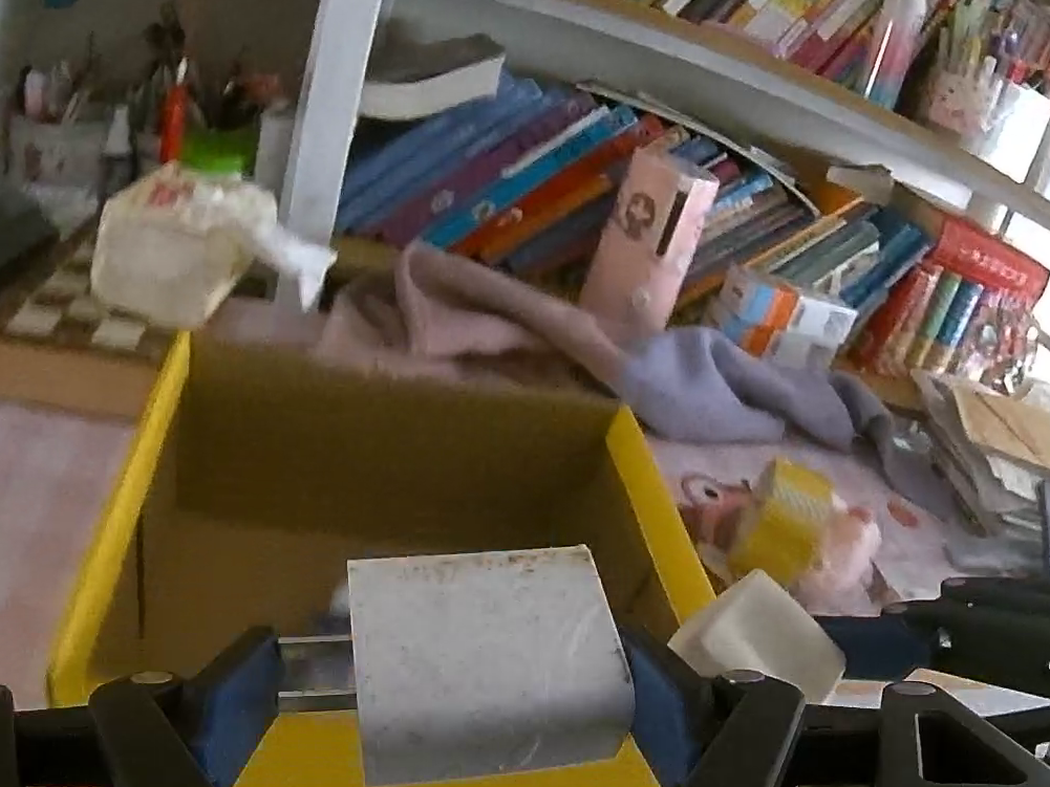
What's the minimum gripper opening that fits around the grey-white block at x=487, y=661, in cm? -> Looks like 4.5 cm.
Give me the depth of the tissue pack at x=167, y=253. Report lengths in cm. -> I'd say 46.6 cm.
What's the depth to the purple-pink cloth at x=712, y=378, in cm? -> Depth: 63.4 cm.
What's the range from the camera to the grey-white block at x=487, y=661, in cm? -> It's 12.5 cm away.
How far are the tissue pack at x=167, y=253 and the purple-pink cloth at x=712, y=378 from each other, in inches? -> approx 17.3 in
